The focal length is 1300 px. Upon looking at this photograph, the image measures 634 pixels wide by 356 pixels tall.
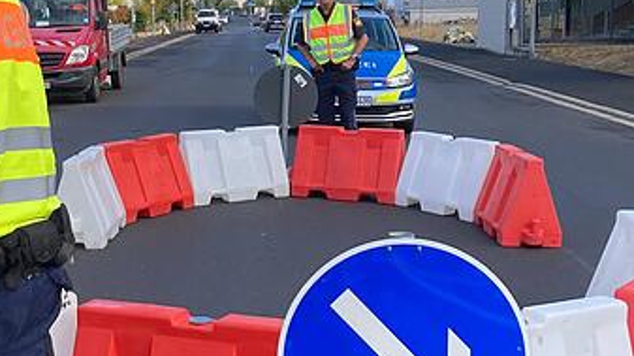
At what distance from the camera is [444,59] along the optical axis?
4264 cm

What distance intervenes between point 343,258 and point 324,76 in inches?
393

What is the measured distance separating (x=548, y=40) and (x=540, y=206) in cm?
4424

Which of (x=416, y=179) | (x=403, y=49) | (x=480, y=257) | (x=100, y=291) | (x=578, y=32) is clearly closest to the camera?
(x=100, y=291)

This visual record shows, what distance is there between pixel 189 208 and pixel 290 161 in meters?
3.28

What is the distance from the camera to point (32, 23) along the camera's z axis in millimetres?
23095

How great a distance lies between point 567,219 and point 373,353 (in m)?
7.63

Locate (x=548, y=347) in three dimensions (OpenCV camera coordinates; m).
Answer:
(0.79, 0.58, 4.44)

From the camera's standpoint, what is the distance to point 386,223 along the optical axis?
34.7 ft

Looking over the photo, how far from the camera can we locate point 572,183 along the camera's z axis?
41.5ft

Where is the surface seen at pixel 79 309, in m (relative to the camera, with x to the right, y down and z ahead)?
(-0.84, 0.46, 4.52)

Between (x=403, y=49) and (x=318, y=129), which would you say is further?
(x=403, y=49)

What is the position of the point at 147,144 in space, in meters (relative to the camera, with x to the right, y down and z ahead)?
(-1.40, -0.28, 10.69)

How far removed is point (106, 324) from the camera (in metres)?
4.48

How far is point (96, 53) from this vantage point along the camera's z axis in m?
23.5

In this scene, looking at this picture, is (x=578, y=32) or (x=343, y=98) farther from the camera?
(x=578, y=32)

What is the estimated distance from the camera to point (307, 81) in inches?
513

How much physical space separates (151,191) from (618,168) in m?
5.56

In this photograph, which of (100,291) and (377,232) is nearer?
(100,291)

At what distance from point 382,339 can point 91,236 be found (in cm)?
631

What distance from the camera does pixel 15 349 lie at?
284cm

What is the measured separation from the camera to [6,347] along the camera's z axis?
2813 mm

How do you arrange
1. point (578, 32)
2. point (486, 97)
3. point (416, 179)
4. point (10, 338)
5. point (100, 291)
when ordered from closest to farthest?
point (10, 338)
point (100, 291)
point (416, 179)
point (486, 97)
point (578, 32)
